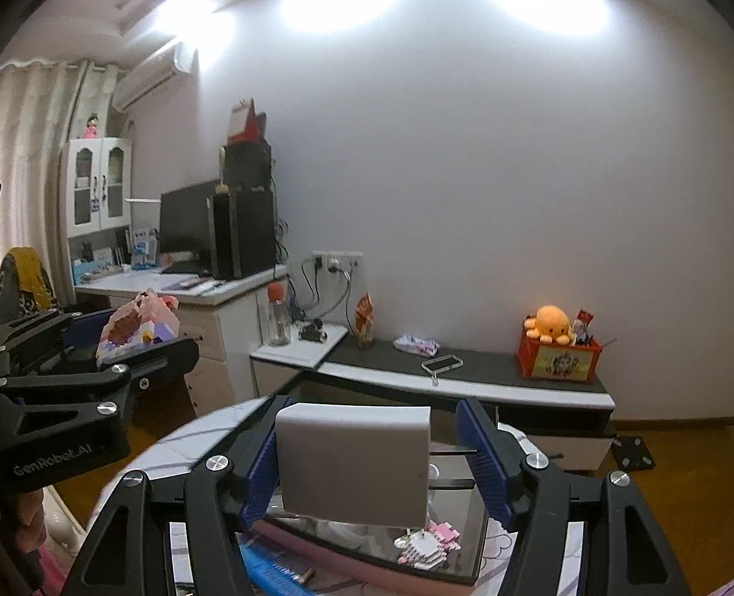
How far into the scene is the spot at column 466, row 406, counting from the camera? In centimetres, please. 10.7 centimetres.
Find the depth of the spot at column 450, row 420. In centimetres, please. 35.5 centimetres.
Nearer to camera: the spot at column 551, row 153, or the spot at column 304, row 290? The spot at column 551, row 153.
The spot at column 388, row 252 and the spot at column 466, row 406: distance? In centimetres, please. 123.5 centimetres.
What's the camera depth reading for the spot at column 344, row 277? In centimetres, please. 139.6 centimetres.
